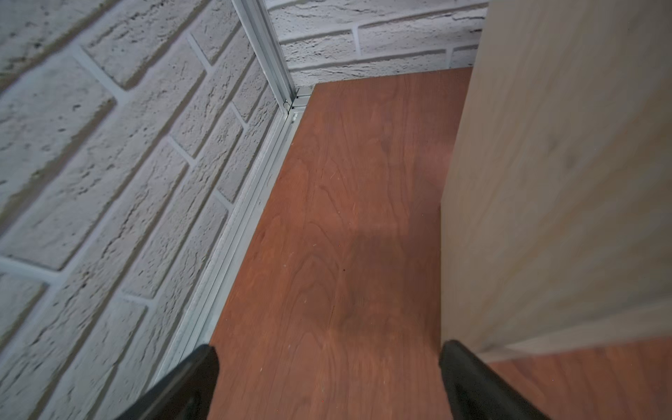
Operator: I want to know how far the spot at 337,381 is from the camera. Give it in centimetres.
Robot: 20.1 centimetres
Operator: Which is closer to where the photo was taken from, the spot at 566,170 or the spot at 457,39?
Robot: the spot at 566,170
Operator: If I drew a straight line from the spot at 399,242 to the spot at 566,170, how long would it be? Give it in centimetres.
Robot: 19.1 centimetres
